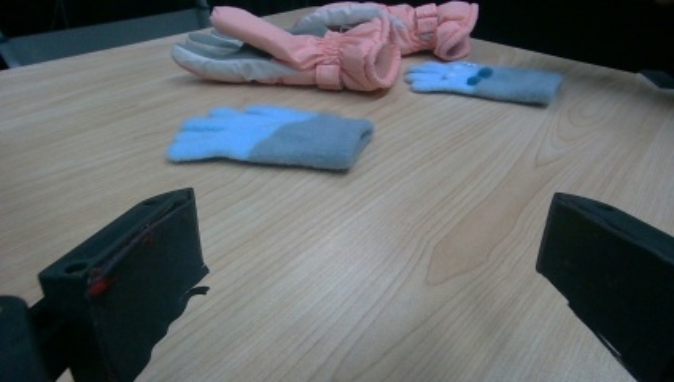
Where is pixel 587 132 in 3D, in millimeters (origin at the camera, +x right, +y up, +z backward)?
(188, 44, -258)

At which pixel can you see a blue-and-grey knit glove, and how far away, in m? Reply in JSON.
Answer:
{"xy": [271, 137], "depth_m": 0.230}

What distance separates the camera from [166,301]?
0.075m

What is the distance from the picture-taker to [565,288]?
81 mm

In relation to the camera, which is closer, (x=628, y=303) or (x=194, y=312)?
(x=628, y=303)

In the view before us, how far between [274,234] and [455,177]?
0.116 metres

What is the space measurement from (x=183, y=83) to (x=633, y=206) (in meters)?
0.365

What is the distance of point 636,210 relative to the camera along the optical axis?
0.190 m

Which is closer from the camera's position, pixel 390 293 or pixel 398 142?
pixel 390 293

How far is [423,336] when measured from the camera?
5.25 inches

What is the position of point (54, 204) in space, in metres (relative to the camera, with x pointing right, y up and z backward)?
(-0.161, -0.007, -0.195)

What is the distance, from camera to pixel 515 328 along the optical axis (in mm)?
136

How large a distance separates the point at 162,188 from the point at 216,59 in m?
0.161

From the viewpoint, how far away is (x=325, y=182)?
0.690 ft

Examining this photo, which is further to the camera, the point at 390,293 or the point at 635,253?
the point at 390,293

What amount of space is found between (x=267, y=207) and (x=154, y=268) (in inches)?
4.77

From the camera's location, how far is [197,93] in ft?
1.037

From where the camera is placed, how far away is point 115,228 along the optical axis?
69mm
